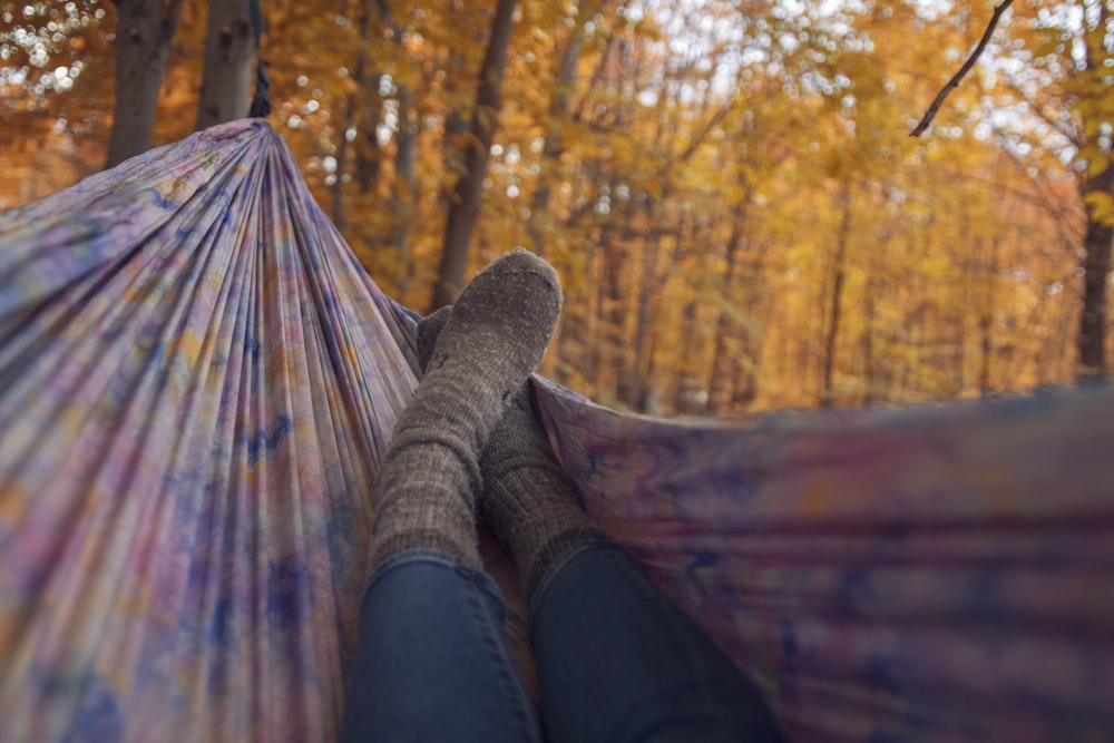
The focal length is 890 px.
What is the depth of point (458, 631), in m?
0.536
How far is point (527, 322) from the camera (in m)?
0.834
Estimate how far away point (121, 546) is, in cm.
51.1
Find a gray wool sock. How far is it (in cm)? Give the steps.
Pixel: (462, 408)
Edges: (373, 566), (531, 254)
Size in the image = sqrt((531 - 373)^2 + (566 - 254)^2) = 350 px
True size: about 28.0 cm
Depth = focal length * true size / size in the image = 890 * 28.0 / 350 = 71.2 cm
